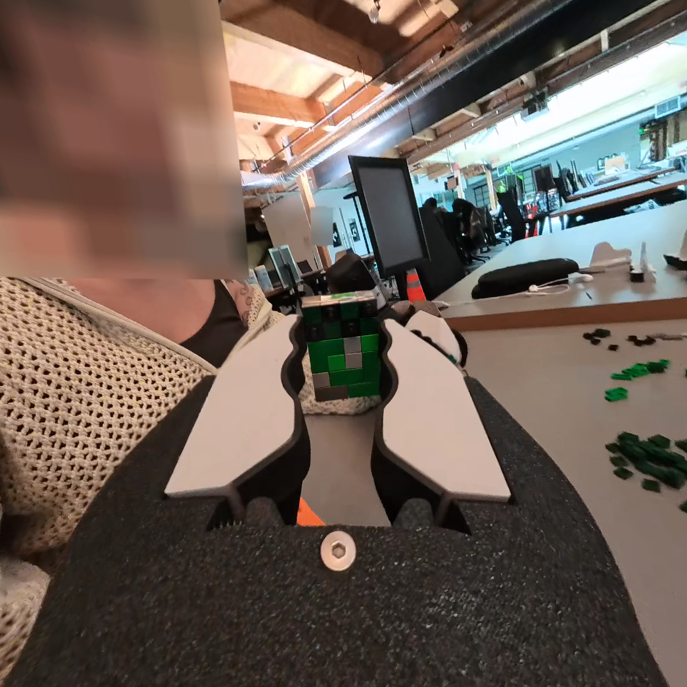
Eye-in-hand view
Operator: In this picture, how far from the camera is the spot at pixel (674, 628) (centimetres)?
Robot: approx. 14.4 cm
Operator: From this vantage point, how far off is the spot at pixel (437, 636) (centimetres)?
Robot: approx. 4.1 cm
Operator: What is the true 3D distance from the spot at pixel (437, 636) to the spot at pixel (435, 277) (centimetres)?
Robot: approx. 130.5 cm
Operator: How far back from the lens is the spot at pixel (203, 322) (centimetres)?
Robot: approx. 38.2 cm
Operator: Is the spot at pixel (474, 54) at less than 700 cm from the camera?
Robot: yes
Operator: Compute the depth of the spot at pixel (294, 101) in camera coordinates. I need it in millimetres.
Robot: approx. 4734 mm
